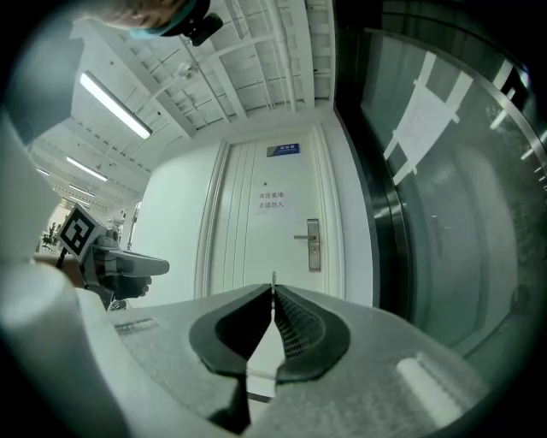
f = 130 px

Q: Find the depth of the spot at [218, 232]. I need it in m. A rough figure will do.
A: 0.97 meters
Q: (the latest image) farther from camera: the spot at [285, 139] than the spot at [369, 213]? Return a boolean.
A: true
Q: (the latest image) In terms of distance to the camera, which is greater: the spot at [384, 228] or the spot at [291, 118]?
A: the spot at [291, 118]
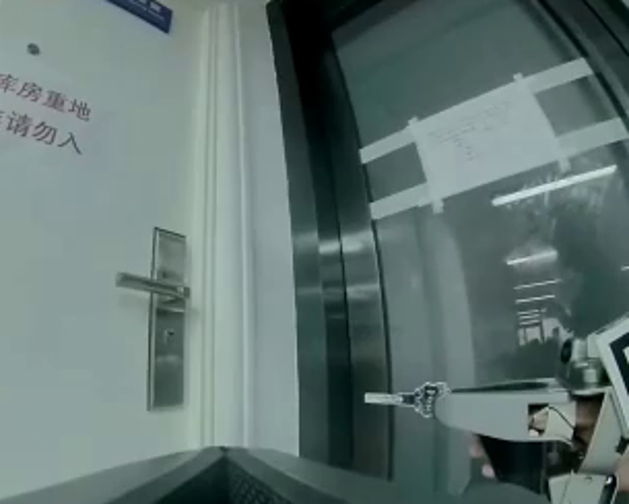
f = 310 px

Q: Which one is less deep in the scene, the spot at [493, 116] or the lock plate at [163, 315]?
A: the lock plate at [163, 315]
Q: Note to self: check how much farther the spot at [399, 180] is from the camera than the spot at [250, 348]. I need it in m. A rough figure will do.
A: 0.27 meters
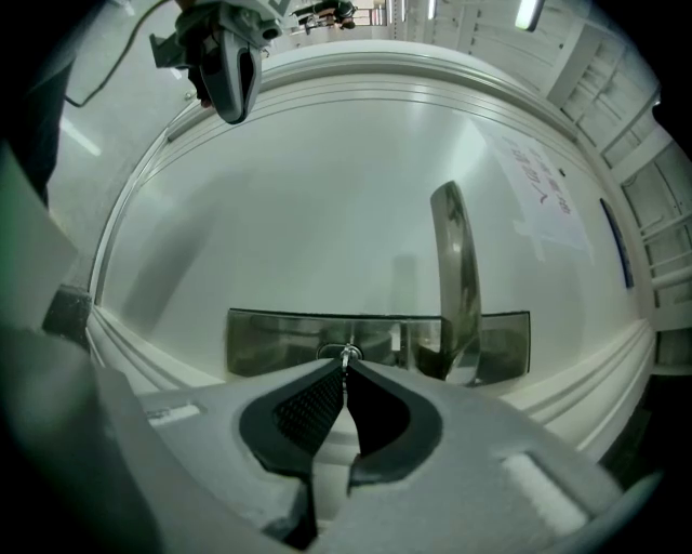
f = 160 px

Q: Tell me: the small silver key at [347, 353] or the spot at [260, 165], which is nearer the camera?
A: the small silver key at [347, 353]
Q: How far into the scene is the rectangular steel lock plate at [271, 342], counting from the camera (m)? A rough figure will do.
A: 0.14 meters
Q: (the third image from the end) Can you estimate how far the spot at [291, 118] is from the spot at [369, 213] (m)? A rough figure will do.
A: 1.20 meters
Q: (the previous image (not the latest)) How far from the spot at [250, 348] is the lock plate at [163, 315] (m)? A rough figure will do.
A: 0.18 meters
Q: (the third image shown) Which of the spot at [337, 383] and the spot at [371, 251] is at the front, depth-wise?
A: the spot at [337, 383]
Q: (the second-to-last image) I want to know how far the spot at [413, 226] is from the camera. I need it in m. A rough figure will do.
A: 0.79 meters
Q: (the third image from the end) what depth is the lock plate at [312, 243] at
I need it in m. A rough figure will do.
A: 0.76 meters
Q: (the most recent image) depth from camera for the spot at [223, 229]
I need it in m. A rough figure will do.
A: 0.19 meters
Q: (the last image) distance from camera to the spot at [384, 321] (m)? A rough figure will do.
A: 0.14 meters
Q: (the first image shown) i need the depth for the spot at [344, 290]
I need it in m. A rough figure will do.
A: 0.61 meters
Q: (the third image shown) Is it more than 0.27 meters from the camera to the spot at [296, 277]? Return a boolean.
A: false
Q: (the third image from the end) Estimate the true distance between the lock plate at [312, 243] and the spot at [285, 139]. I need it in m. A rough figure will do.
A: 0.97 meters
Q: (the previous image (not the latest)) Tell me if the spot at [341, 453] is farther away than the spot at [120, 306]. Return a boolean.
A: true
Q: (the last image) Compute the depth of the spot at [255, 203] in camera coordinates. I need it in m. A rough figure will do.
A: 0.19 meters
